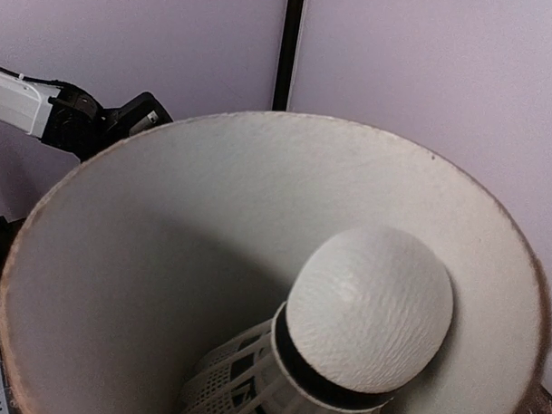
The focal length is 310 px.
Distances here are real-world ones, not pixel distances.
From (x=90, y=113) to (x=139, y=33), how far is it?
1.069ft

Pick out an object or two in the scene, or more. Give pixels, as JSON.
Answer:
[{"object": "white shuttlecock", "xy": [371, 311]}]

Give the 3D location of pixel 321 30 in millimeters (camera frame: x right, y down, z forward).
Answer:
(115, -439, 684)

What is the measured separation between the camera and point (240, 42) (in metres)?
0.688

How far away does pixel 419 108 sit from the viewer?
21.99 inches

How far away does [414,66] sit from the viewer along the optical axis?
535 millimetres

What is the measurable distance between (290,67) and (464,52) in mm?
476

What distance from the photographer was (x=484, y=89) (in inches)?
17.27

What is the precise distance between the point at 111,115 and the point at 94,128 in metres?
0.040

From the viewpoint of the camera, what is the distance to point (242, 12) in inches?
25.24

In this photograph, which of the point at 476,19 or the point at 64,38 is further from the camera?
the point at 64,38

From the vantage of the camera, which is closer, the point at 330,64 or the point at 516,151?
the point at 516,151

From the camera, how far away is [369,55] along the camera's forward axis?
609mm

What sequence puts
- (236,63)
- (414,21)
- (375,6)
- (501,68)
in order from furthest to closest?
(236,63)
(375,6)
(414,21)
(501,68)

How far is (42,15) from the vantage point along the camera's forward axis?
0.377m

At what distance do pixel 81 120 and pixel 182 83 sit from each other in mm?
400

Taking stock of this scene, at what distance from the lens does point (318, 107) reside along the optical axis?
77.5 centimetres

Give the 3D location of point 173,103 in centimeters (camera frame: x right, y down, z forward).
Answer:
(-24.0, -24.4, 67.8)
